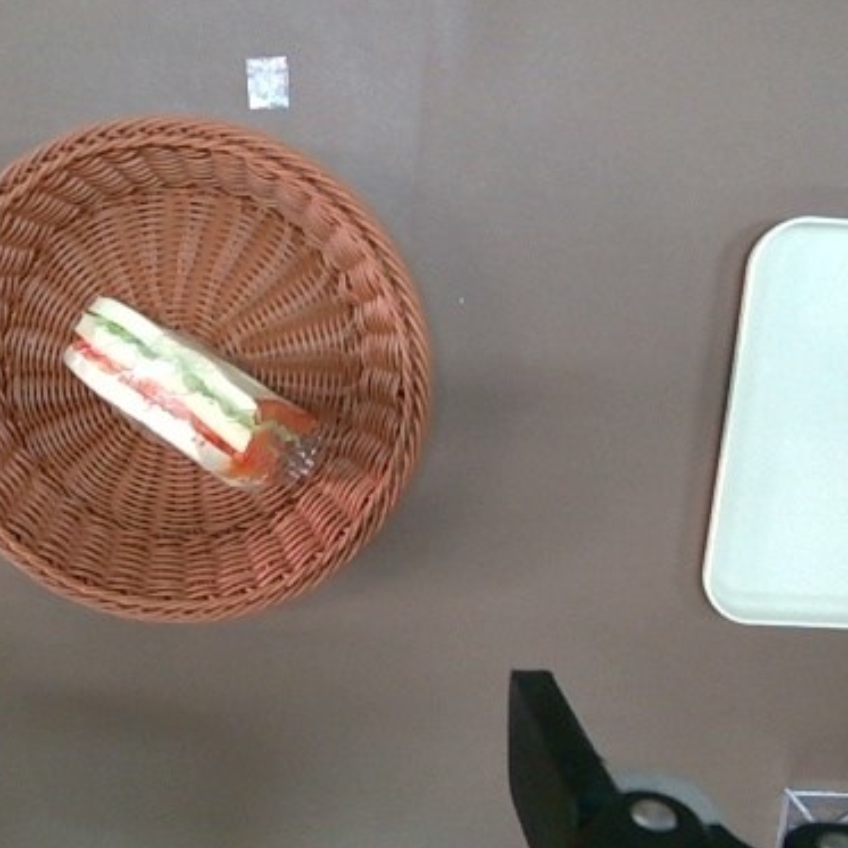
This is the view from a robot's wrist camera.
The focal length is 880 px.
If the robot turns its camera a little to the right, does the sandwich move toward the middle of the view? No.
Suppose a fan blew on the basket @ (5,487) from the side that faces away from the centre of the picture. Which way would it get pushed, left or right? Right.
